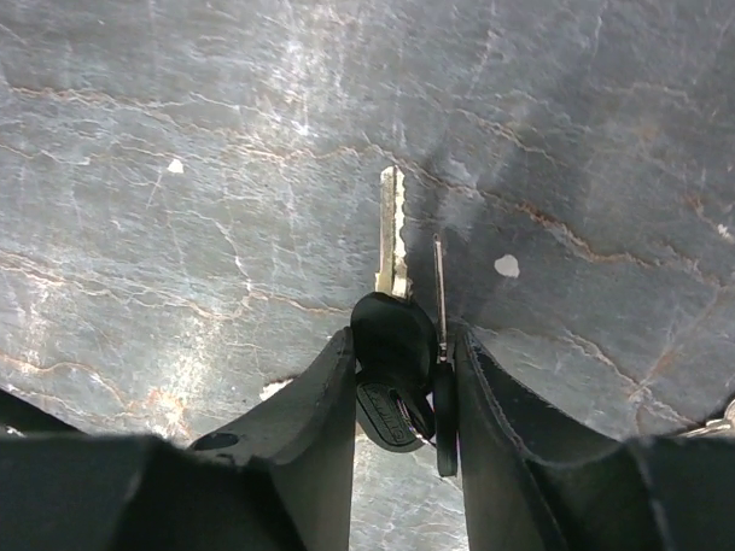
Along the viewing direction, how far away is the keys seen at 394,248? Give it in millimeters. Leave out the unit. 142
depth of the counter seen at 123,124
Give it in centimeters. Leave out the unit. 15.3
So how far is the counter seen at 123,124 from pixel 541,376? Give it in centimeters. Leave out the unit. 14.1
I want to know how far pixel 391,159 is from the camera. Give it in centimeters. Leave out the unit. 13.7
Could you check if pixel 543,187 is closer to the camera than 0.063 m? nope
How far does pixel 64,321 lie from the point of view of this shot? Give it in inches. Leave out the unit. 7.5
